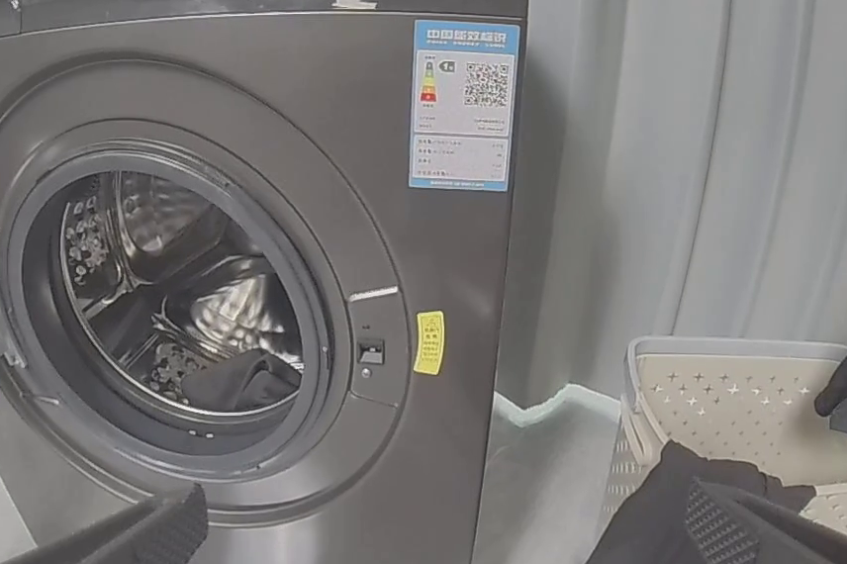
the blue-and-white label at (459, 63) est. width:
66 mm
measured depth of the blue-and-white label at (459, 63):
318 mm
